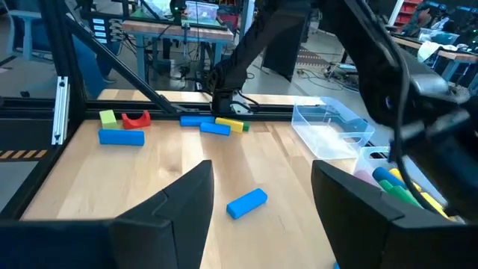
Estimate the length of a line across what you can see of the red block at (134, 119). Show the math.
Actual span ≈ 6.4 cm
Endpoints: (122, 122), (149, 117)
Span in the image = √((149 − 122)² + (122 − 117)²) = 27 px
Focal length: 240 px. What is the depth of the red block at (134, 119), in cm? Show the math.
Depth = focal length × actual span ÷ span in the image = 240 × 6.4 ÷ 27 = 56.9 cm
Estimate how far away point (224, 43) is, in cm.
185.5
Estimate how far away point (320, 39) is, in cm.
537.0
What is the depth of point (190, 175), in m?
0.087
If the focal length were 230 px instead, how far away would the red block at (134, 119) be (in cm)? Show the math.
Depth = focal length × actual span ÷ span in the image = 230 × 6.4 ÷ 27 = 54.5 cm
